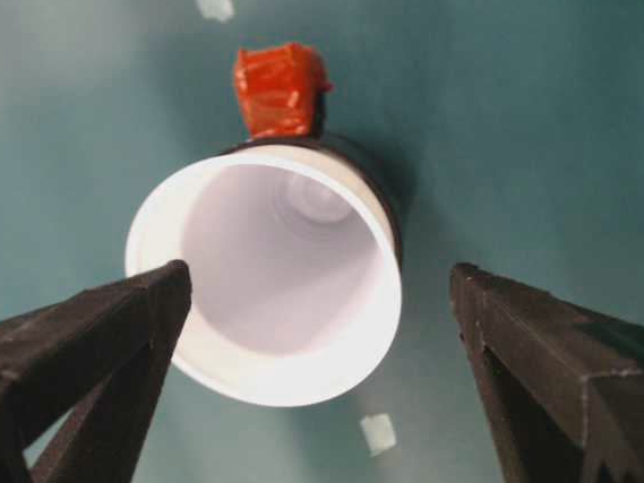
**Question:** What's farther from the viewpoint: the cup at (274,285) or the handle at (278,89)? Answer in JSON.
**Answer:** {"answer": "cup"}

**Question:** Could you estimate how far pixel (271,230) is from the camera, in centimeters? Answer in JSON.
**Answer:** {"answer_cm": 26.6}

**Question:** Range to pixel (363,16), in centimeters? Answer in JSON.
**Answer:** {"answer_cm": 26.6}

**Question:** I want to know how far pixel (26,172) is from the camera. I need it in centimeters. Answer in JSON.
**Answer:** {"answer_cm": 29.6}

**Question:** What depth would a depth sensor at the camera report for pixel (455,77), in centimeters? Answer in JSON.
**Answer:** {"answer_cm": 26.6}

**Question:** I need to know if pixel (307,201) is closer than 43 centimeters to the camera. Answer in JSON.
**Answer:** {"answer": true}

